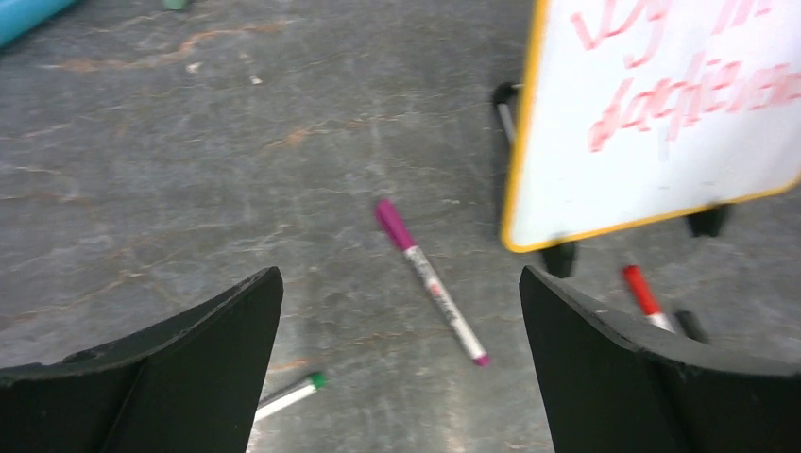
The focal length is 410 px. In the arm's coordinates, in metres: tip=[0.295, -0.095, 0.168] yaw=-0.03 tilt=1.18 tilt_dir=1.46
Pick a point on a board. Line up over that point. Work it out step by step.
Board: at (653, 142)
Where the gripper would land: (365, 315)
Offset right in the picture ≈ 0.192 m
Offset up in the picture ≈ 0.113 m
Picture right, in the arm's axes = (cos(yaw), sin(yaw)) = (cos(-0.03), sin(-0.03)) = (1.000, -0.030)
Picture up, in the arm's axes = (-sin(yaw), cos(yaw)) = (0.030, 1.000)
Move = offset right × picture right + offset up × picture up = 0.192 × (1.000, -0.030) + 0.113 × (0.030, 1.000) = (0.195, 0.107) m
New position = tip + move = (0.295, -0.095) + (0.195, 0.107) = (0.490, 0.012) m
Length of the move = √(0.195² + 0.107²) = 0.222 m
Lined up before the move (within 0.02 m)? 0.222 ≥ 0.02, so no
